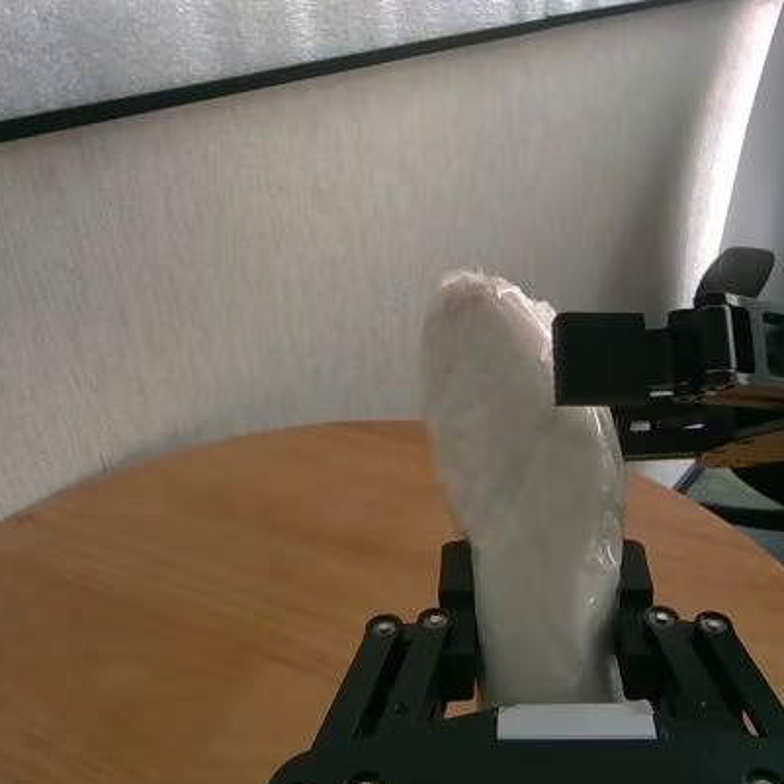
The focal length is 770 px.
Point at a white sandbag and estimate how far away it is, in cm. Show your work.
Position in the image: (532, 474)
Opposite edges: (449, 503), (622, 468)
Span in the image = √((622 - 449)² + (503 - 468)²) = 177 px
Real span ≈ 3.9 cm
Distance = focal length · real span / span in the image = 770 · 3.9 / 177 = 17.0 cm
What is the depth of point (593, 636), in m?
0.15
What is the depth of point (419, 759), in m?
0.10
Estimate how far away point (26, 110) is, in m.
0.43
